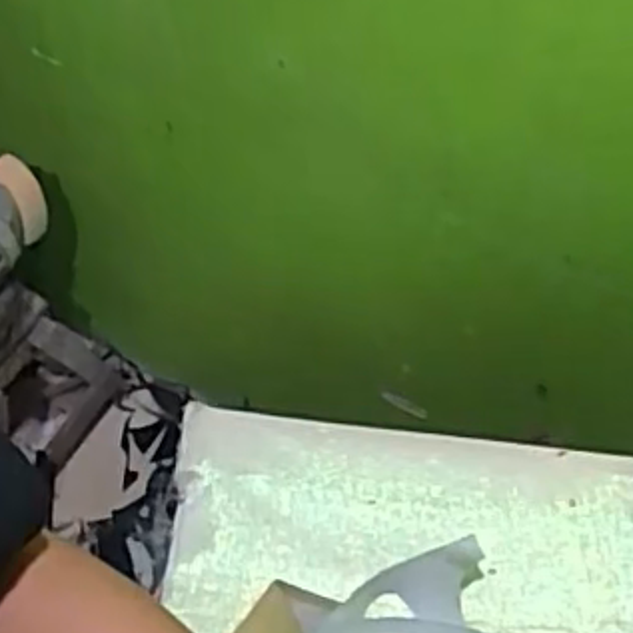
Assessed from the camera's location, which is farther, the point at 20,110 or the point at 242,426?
the point at 20,110

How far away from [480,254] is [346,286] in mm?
216

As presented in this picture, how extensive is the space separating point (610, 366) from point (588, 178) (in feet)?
0.717

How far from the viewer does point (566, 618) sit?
78.2 cm

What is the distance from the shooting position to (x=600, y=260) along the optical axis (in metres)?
1.066

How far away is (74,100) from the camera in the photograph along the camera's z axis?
54.04 inches

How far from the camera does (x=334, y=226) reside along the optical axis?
1.278m

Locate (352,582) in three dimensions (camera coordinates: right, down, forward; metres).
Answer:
(0.025, 0.187, 0.801)

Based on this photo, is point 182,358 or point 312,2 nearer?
point 312,2

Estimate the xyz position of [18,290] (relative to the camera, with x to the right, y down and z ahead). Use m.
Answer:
(-0.377, -0.033, 1.409)

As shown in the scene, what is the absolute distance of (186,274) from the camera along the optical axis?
4.850ft

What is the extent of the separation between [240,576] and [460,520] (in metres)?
0.161

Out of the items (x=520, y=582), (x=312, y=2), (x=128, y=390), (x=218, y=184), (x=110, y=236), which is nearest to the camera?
(x=520, y=582)

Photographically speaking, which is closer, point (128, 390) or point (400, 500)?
point (400, 500)

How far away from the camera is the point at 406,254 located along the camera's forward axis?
4.085 feet

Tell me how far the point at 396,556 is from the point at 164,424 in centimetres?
91.9

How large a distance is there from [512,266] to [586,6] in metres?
0.272

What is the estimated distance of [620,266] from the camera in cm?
105.4

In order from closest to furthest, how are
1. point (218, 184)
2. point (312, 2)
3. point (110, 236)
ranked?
1. point (312, 2)
2. point (218, 184)
3. point (110, 236)

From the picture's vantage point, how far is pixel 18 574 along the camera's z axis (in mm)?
395

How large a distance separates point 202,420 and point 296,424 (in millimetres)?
74

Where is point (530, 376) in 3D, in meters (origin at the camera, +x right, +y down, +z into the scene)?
(0.233, 0.065, 1.256)

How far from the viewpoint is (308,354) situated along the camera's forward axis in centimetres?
146.9
